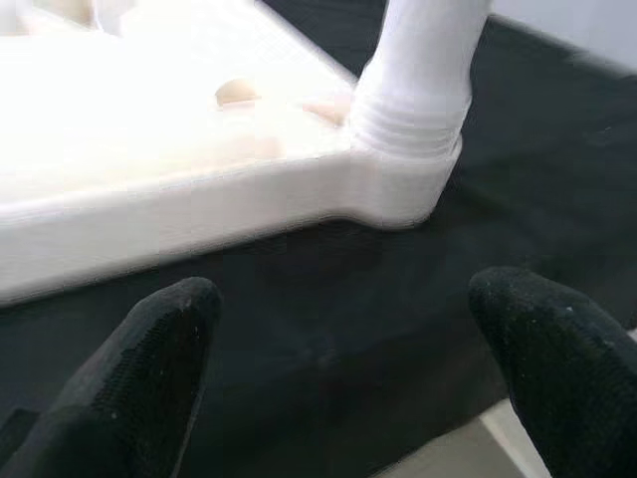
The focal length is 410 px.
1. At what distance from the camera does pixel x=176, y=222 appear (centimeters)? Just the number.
15.4
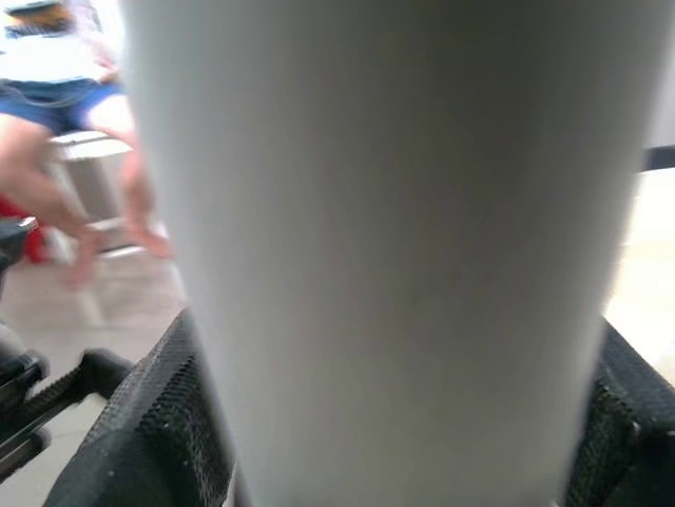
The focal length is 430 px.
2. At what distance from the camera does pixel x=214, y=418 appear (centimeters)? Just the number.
6.4
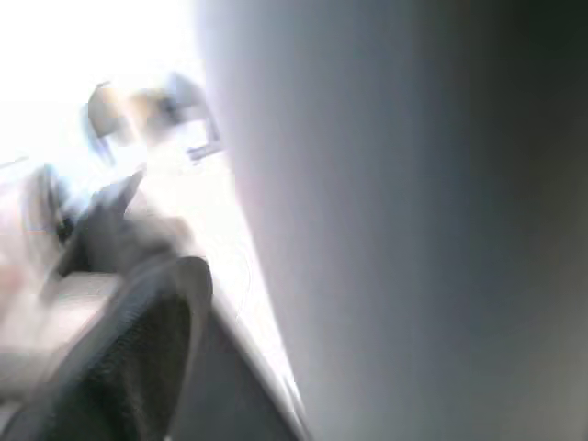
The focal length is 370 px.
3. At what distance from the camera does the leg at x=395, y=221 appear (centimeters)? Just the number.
20.2
